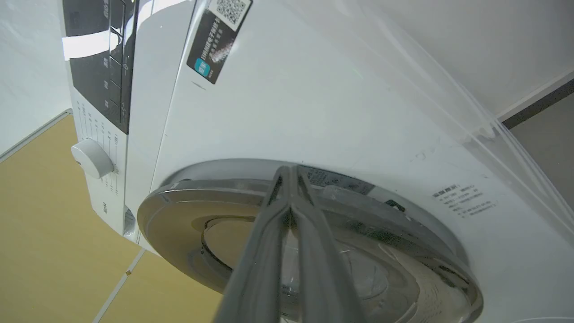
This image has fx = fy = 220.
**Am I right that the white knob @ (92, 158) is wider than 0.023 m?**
Yep.

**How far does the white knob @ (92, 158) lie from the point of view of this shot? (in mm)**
321 mm.

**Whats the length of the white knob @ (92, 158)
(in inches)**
2.5 in.

